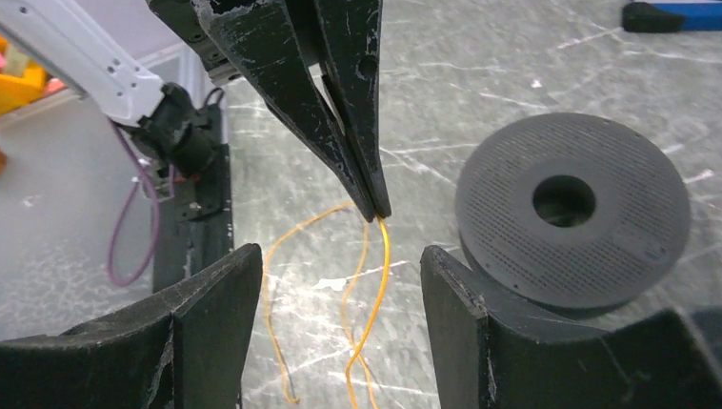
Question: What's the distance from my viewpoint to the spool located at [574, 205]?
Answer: 16 in

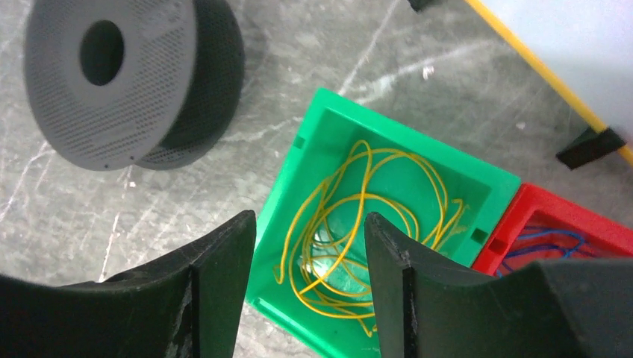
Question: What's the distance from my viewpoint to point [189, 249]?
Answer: 4 in

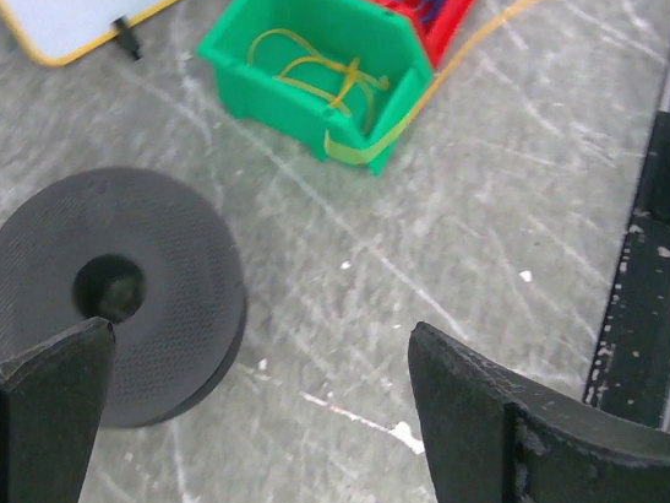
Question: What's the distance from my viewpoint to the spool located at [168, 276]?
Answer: 15 in

